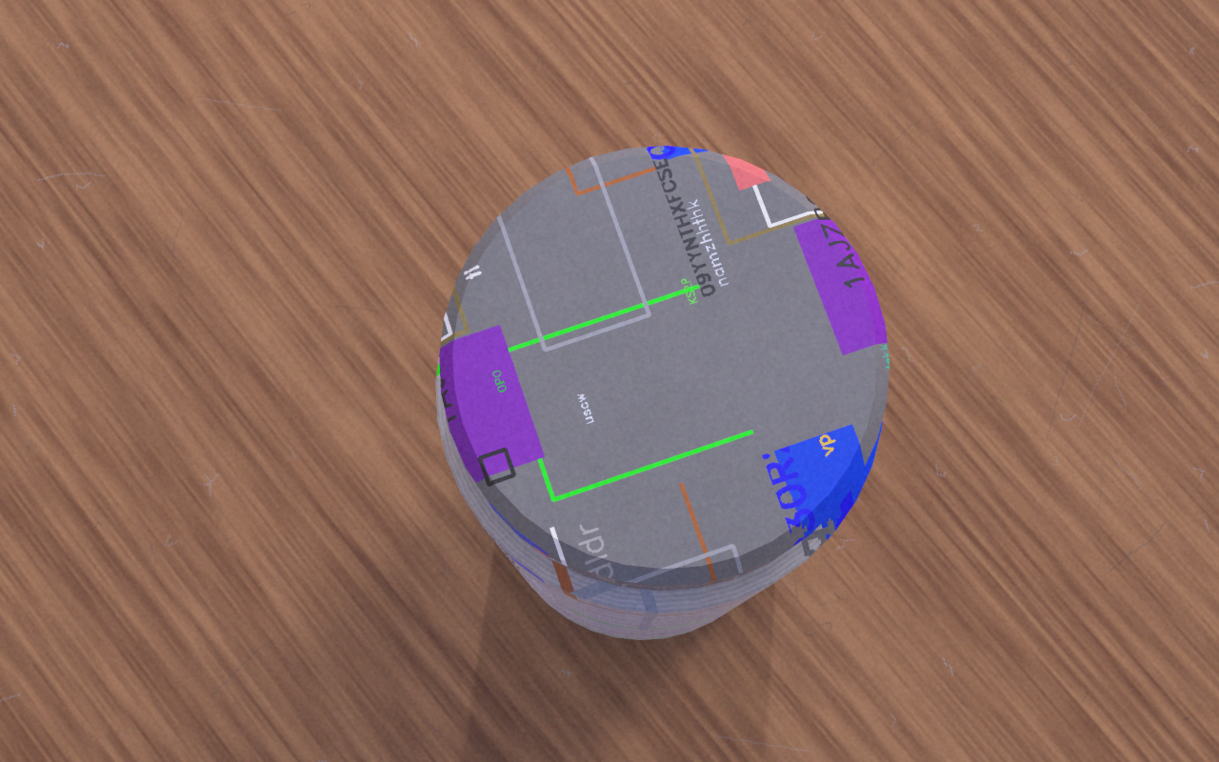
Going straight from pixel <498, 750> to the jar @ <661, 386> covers 16 centimeters.
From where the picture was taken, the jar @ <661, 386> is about 19 centimeters away.
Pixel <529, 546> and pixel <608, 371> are 3 centimeters apart.
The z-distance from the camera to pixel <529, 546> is 20 centimeters.
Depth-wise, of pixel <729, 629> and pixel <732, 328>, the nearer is pixel <732, 328>.
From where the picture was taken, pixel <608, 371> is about 19 centimeters away.
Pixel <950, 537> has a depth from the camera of 34 centimeters.
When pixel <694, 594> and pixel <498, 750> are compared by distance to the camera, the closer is pixel <694, 594>.
